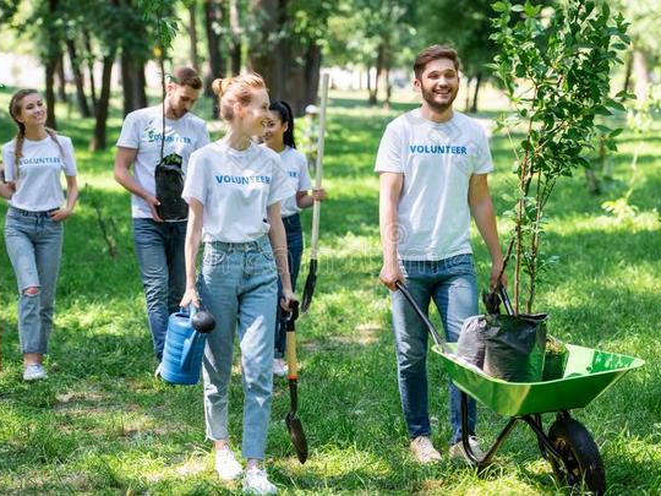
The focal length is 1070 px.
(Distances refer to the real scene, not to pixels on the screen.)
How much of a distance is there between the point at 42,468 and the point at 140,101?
24.9 meters

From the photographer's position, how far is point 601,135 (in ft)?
15.7

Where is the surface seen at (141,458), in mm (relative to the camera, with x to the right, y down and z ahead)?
(-1000, 1114, 5671)

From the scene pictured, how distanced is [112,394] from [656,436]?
352 cm

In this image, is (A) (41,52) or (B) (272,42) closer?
(B) (272,42)

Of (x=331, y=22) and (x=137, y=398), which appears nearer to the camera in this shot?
(x=137, y=398)

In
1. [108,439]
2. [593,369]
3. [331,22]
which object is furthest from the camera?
[331,22]

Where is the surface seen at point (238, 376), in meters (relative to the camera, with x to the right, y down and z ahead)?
(-0.65, 0.90, 7.50)

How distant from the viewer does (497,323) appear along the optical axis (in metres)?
4.61

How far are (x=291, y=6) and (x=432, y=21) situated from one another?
42.8 feet

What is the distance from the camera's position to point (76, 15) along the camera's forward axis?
24.0m

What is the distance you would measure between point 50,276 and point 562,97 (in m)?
4.15

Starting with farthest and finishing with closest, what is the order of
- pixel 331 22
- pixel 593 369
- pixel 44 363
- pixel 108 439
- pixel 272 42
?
pixel 331 22, pixel 272 42, pixel 44 363, pixel 108 439, pixel 593 369

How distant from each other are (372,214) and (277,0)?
181 inches

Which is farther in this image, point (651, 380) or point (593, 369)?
point (651, 380)

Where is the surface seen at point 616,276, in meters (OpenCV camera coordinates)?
(2.69, 0.26, 10.03)

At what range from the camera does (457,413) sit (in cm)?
545

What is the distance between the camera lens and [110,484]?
532cm

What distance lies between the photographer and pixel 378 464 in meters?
5.49

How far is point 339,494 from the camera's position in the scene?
5.09m

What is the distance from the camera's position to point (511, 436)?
5.86 m

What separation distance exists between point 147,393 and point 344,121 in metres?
33.6

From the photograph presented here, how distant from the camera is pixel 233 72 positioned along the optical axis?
89.0ft
